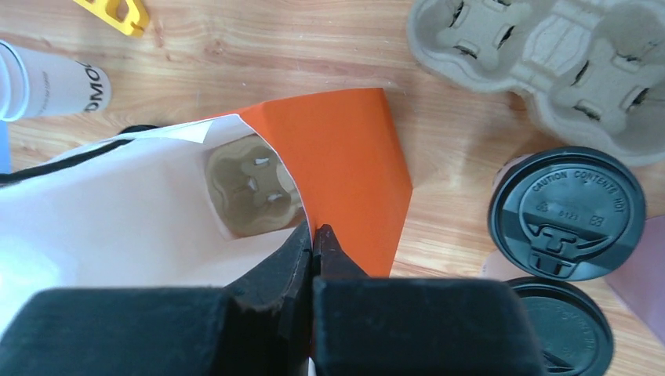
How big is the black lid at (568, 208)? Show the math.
Physical size ~ 8.6 cm
Edge pixels: (555, 279), (580, 147)
Size in the image = sqrt((580 - 555)**2 + (279 - 147)**2) = 134 px
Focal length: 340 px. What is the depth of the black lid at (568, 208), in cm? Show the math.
Distance = focal length * physical size / size in the image = 340 * 8.6 / 134 = 21.8 cm
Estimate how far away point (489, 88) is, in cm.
25.1
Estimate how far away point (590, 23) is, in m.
0.229
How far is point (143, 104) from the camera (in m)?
0.457
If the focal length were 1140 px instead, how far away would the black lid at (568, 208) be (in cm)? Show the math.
Distance = focal length * physical size / size in the image = 1140 * 8.6 / 134 = 73.2 cm
